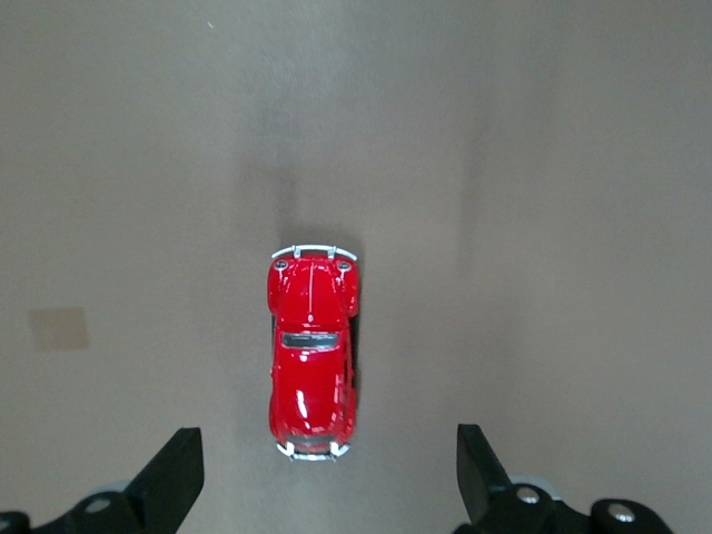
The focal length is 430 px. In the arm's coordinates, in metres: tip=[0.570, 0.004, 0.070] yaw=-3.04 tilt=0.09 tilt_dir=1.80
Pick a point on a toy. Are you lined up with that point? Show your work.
Toy: at (313, 278)
Spot straight below the gripper: (336, 385)
Error right in the image: about -0.010 m
Error up in the image: about 0.050 m
Image right, in the arm's axes = (cos(yaw), sin(yaw)) = (cos(-3.04), sin(-3.04)) = (-0.995, -0.101)
Image up, in the arm's axes = (-sin(yaw), cos(yaw)) = (0.101, -0.995)
Move = error right * image right + error up * image up = -0.010 * (-0.995, -0.101) + 0.050 * (0.101, -0.995) = (0.015, -0.049) m
New position = tip + move = (0.570, 0.004) + (0.015, -0.049) = (0.585, -0.045) m
Distance to move = sqrt(0.015^2 + (-0.049)^2) = 0.051 m
Lined up (within 0.02 m)? 0.051 >= 0.02, so no
